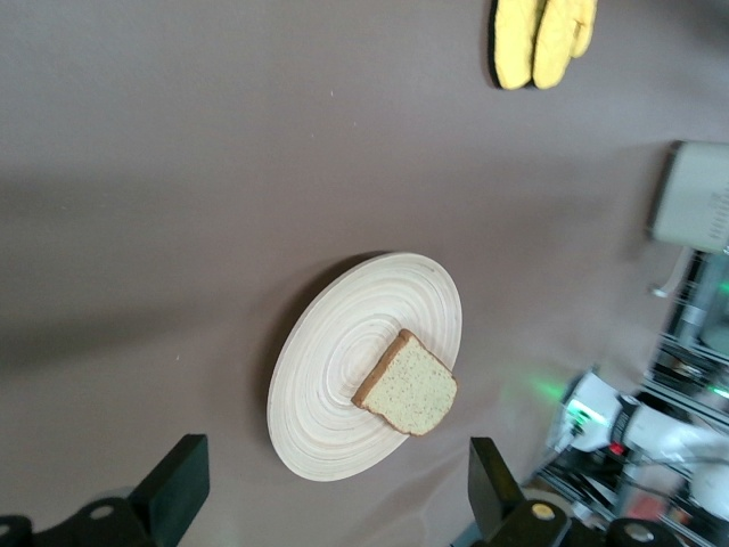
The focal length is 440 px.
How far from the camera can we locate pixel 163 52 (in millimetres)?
317

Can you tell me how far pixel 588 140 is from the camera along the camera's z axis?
754 mm

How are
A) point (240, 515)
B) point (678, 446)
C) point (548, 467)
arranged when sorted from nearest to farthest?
point (240, 515) < point (678, 446) < point (548, 467)

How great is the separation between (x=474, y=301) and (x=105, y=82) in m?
0.546

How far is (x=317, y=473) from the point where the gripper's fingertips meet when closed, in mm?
404

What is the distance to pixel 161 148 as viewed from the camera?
337 mm

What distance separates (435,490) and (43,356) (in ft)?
2.270

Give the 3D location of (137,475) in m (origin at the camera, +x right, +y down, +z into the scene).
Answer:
(-0.217, 0.186, 0.412)

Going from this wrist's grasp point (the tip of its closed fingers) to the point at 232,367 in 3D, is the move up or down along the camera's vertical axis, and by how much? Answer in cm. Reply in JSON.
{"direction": "down", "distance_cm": 2.7}

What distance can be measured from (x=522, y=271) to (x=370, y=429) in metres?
0.373

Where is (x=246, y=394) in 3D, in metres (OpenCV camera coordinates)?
(-0.128, 0.123, 0.466)

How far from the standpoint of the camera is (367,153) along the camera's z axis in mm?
464

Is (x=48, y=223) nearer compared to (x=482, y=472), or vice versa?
(x=482, y=472)

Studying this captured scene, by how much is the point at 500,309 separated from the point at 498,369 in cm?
13.5

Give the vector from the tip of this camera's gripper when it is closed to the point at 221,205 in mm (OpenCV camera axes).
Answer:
(-117, -125, 218)

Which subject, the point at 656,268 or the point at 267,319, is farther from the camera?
the point at 656,268

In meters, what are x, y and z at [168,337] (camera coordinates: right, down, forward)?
(-0.177, 0.053, 0.389)

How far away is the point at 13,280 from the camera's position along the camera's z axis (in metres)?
0.304

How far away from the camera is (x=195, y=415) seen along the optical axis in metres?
0.432

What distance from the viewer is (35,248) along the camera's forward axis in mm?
306

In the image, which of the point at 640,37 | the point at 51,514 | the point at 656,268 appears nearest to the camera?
the point at 51,514

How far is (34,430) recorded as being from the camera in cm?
34.3

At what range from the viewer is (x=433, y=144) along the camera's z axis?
0.521 meters

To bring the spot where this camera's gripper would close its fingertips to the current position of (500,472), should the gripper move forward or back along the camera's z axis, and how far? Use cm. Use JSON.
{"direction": "back", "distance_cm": 4.0}

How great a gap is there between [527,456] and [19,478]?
1.011m

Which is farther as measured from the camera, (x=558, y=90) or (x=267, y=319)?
(x=558, y=90)

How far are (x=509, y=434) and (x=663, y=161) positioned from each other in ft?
2.358
